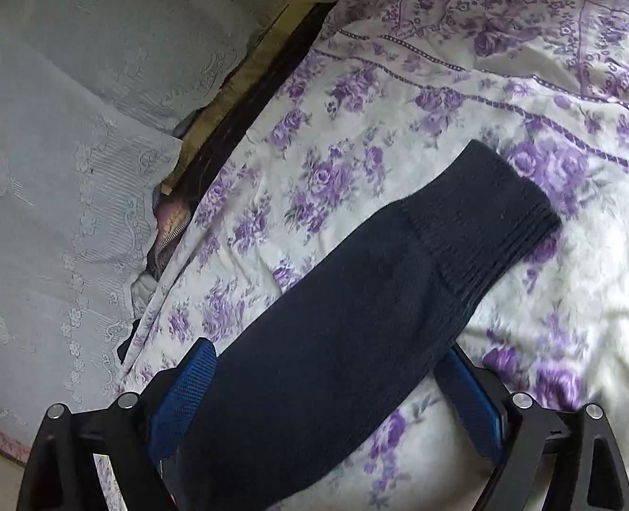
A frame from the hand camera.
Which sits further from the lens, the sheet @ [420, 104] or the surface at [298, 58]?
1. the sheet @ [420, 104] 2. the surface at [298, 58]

2

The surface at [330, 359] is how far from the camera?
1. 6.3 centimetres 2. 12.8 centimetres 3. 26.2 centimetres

2

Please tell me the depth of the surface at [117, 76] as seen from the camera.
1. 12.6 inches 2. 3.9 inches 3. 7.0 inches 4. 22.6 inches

1

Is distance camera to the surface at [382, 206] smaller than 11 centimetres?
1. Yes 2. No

2

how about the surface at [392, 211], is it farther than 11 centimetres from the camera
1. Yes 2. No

1

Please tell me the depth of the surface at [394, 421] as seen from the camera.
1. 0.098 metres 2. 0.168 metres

1

